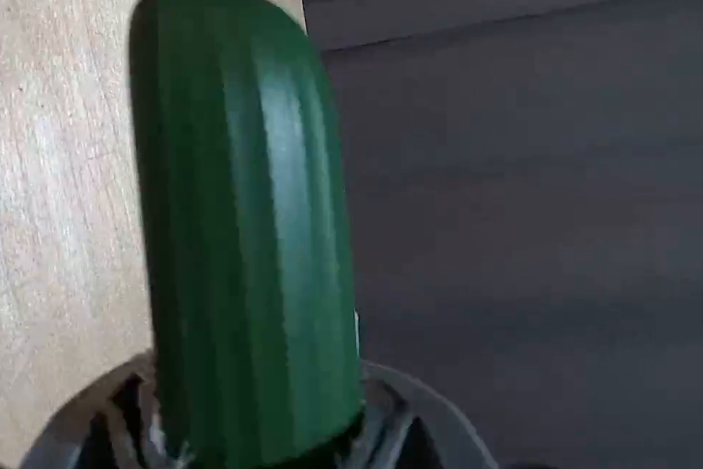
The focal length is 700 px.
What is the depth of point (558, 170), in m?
0.961
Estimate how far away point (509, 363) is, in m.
1.030
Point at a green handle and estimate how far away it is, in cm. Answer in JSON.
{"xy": [230, 90], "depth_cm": 9.0}
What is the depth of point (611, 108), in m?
0.926
